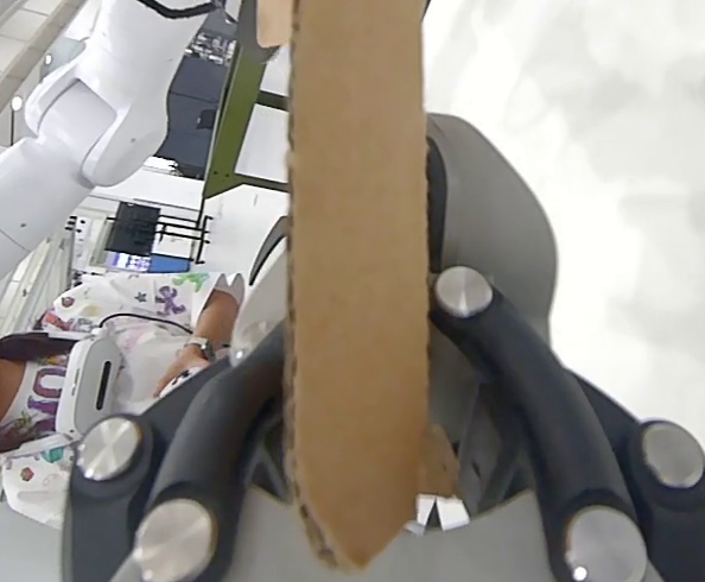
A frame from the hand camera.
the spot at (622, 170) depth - 0.317 meters
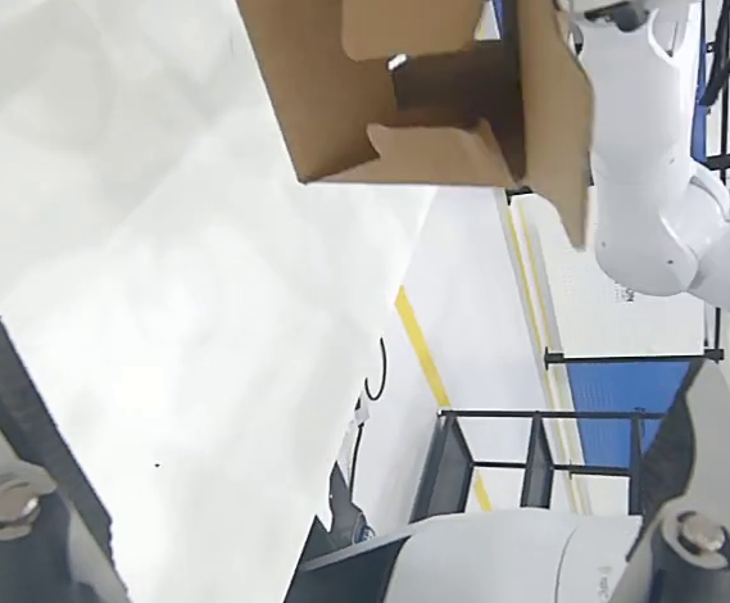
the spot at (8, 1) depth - 0.251 meters
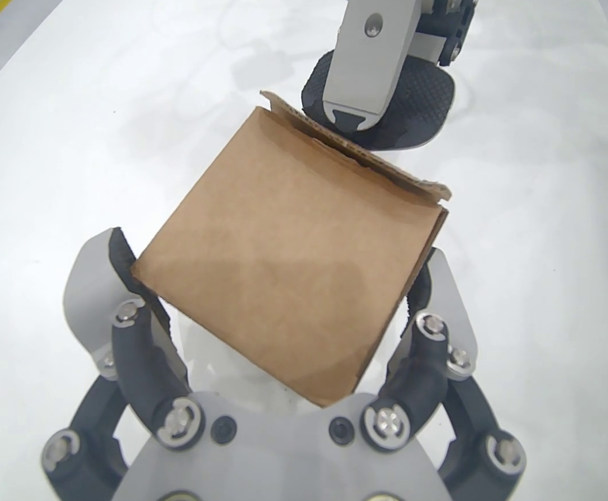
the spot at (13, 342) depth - 0.144 meters
